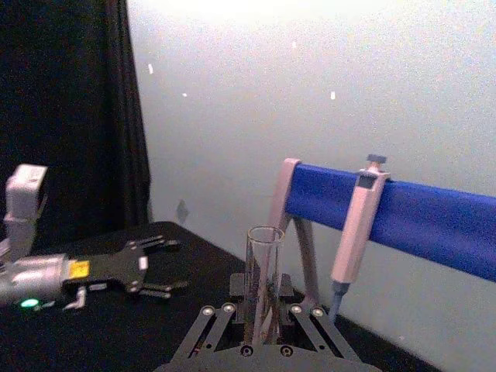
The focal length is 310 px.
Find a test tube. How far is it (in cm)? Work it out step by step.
Location: (257, 301)
Endpoints: (245, 284), (279, 286)
Size in pixels = sqrt((279 - 245)^2 + (286 - 284)^2) = 34 px
Physical size ≈ 1.5 cm
Depth = focal length * physical size / size in pixels = 310 * 1.5 / 34 = 13.7 cm
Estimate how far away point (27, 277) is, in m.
0.35
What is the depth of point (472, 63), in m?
0.33
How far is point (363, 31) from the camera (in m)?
0.42
